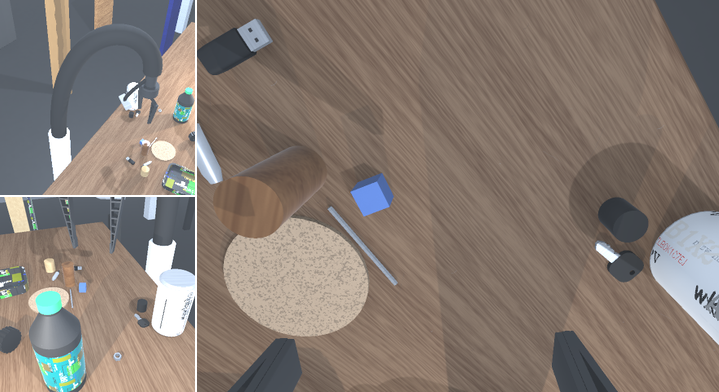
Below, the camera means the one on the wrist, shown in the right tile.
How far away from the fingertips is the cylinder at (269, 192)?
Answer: 103 millimeters
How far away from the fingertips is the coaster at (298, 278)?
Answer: 167 millimeters
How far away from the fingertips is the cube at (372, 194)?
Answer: 116 millimeters
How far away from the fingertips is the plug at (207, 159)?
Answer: 183 millimeters
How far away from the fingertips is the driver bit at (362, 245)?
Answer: 138 millimeters
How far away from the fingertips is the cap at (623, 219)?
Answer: 155 millimeters
